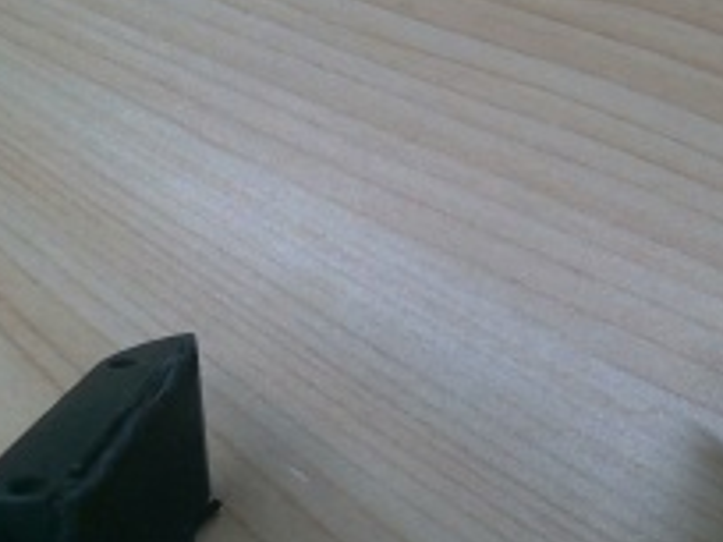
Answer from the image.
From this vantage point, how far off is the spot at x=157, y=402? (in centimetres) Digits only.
7.6
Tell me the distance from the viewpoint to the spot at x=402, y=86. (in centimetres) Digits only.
14.4
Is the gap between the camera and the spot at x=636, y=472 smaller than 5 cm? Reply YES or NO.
NO
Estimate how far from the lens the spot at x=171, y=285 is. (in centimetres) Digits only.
12.3
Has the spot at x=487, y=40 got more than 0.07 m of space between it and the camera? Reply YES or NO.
YES
